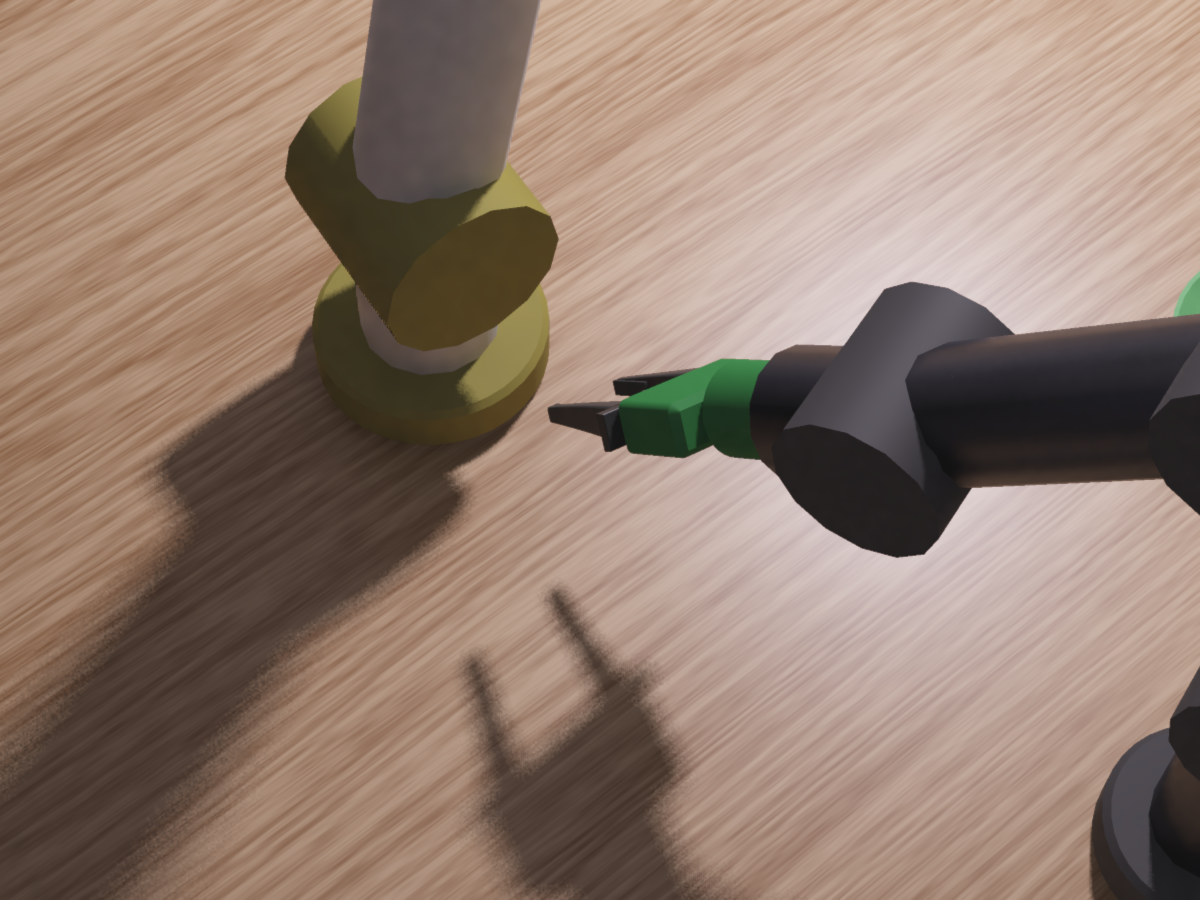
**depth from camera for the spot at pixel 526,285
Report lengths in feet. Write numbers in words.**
four feet

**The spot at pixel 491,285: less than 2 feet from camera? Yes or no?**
no

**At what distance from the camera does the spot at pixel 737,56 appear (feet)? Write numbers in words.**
five feet

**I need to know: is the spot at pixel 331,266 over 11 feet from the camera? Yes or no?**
no

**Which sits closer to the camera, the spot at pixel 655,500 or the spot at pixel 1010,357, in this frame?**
the spot at pixel 1010,357

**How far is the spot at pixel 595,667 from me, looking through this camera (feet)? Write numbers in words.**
four feet

